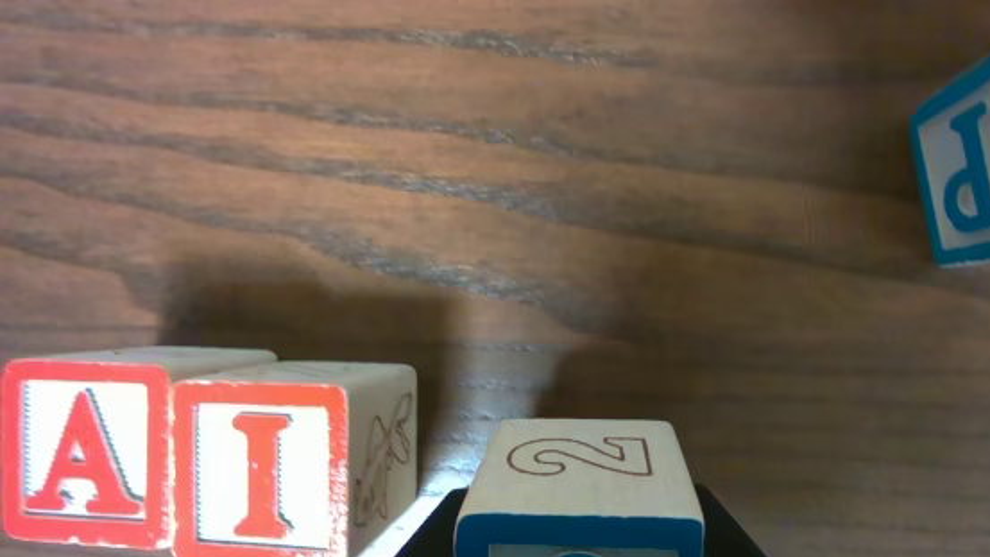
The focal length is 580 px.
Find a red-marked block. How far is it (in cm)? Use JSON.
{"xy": [296, 430], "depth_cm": 8.8}
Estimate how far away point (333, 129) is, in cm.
11.9
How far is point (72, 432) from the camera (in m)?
0.093
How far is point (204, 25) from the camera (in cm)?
12.2
